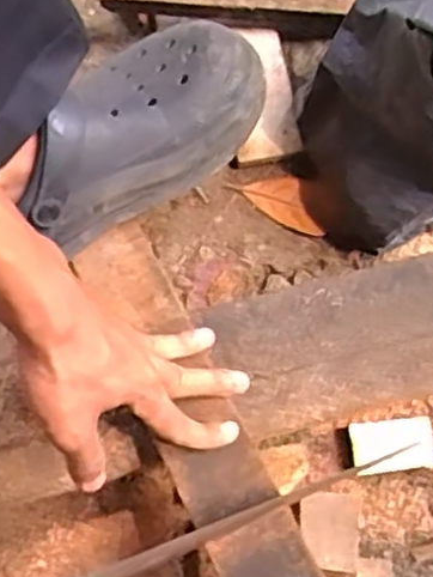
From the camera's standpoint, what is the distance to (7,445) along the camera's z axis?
22.33 inches

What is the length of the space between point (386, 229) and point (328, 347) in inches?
3.87

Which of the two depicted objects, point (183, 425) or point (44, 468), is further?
point (44, 468)

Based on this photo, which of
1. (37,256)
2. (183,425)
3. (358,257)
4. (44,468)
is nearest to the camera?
(37,256)

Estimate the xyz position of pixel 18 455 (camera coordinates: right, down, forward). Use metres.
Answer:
(-0.134, 0.113, 0.562)

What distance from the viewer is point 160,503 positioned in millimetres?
609

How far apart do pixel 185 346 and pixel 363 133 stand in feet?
0.69

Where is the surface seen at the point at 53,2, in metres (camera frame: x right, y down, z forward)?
(-0.101, -0.177, 0.499)

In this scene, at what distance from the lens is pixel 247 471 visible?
0.51m

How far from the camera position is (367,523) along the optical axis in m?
0.61

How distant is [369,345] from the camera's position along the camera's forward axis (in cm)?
59.0

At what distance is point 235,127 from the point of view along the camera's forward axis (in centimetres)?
55.1

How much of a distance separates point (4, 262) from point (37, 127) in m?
0.17

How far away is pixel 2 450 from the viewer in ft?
1.86

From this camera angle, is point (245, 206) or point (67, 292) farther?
point (245, 206)

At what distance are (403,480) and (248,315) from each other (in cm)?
17.2

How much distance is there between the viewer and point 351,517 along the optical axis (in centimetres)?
59.6

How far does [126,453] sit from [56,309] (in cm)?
19.1

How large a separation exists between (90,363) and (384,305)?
0.854 ft

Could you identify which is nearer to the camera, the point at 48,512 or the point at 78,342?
the point at 78,342

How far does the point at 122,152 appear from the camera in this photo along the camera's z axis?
536mm

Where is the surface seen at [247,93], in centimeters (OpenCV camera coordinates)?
(2.1, -13.1, 54.2)

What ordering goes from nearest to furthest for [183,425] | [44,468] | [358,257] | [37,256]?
[37,256] < [183,425] < [44,468] < [358,257]
